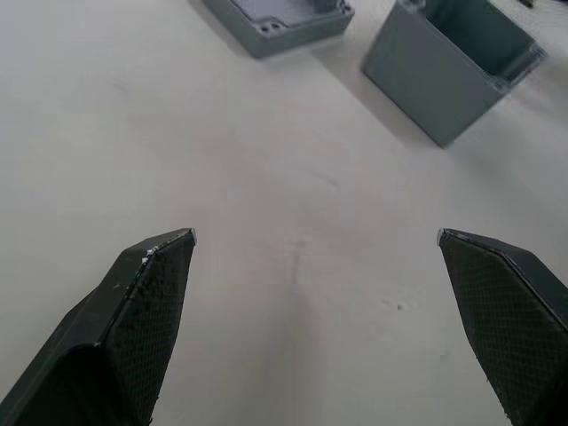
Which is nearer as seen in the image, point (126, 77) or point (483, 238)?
point (483, 238)

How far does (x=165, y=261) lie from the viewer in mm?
78

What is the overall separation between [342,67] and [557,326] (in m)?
0.181

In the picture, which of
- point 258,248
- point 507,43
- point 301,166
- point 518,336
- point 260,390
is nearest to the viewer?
point 518,336

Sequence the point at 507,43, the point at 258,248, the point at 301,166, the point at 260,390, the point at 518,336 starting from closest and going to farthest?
the point at 518,336 < the point at 260,390 < the point at 258,248 < the point at 301,166 < the point at 507,43

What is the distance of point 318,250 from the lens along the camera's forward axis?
0.140 metres

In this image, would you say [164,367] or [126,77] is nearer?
[164,367]

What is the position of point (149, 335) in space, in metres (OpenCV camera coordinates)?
(-0.026, 0.024, 0.068)

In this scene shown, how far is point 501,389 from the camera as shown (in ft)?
0.231

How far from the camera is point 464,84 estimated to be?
0.176 meters

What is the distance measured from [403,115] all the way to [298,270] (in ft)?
0.403

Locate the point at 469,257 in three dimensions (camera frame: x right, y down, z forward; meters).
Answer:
(0.045, 0.011, 0.083)

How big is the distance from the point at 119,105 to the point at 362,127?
0.118 meters

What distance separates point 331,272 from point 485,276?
66mm

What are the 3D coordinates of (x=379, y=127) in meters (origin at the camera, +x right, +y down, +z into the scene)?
(0.052, -0.046, 0.191)

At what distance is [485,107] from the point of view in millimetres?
175

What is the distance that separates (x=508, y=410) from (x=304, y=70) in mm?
175

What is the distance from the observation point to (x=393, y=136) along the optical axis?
0.191m

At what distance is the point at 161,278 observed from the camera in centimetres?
7.4

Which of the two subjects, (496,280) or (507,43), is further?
(507,43)

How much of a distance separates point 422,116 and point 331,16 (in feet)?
0.261

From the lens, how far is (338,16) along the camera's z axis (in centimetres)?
20.8

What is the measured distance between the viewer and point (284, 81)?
183mm
